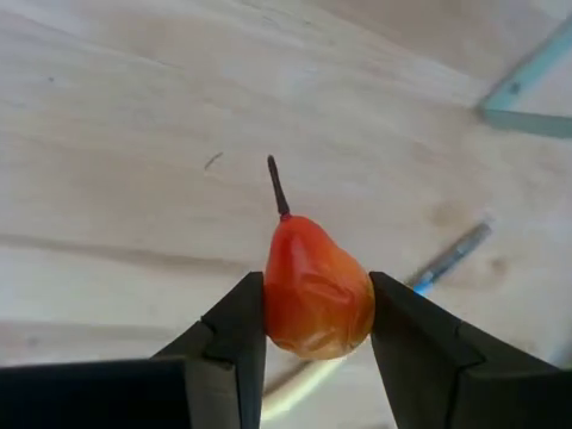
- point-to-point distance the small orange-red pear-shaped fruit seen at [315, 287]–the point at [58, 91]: 143 mm
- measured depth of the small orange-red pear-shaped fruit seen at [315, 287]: 91 mm
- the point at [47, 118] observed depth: 164 mm
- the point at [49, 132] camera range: 167 mm
